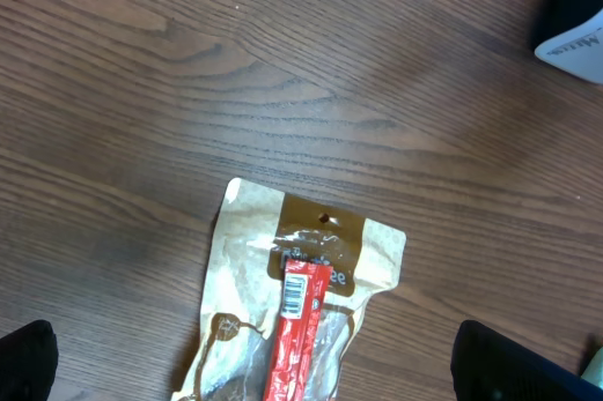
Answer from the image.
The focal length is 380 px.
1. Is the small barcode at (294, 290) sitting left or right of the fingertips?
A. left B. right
B
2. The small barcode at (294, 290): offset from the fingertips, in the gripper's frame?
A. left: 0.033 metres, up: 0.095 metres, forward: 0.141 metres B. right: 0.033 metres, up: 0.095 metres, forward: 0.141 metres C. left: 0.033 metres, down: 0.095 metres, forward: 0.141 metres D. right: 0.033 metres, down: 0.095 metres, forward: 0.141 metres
D
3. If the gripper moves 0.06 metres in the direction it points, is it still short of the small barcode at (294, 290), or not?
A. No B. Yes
B
